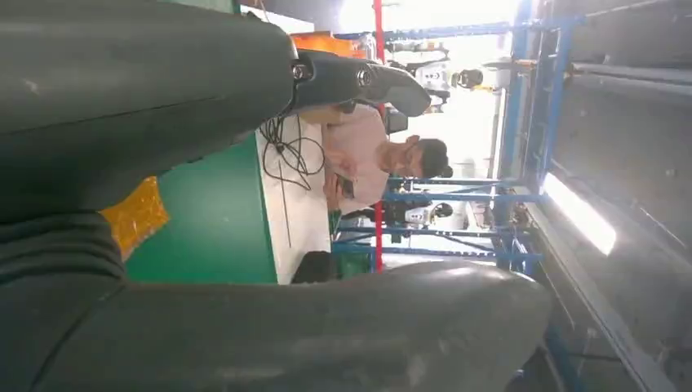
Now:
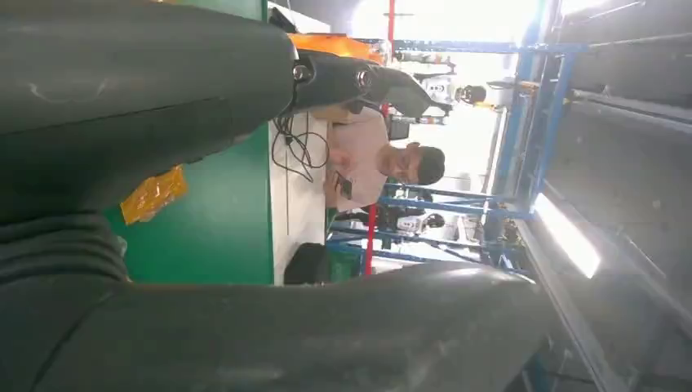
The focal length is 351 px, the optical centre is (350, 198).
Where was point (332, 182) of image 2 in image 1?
[332, 184]
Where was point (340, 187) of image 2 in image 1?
[341, 188]
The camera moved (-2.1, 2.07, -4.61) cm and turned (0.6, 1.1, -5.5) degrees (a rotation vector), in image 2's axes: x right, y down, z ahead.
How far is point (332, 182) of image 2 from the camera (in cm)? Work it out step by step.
In image 1: (332, 184)
Lens distortion: small
Corrected for the turn = (332, 184) rotated by (-0.6, -1.1, 5.5) degrees = (327, 186)
Disparity in x = 327 - 332 = -5 px, too small to triangulate
Depth by eye: about 149.9 cm
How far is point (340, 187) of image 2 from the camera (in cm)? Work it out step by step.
In image 1: (341, 188)
Lens distortion: small
Corrected for the turn = (341, 188) rotated by (-0.6, -1.1, 5.5) degrees = (335, 191)
Disparity in x = 335 - 340 = -5 px, too small to triangulate
Depth by eye: about 149.7 cm
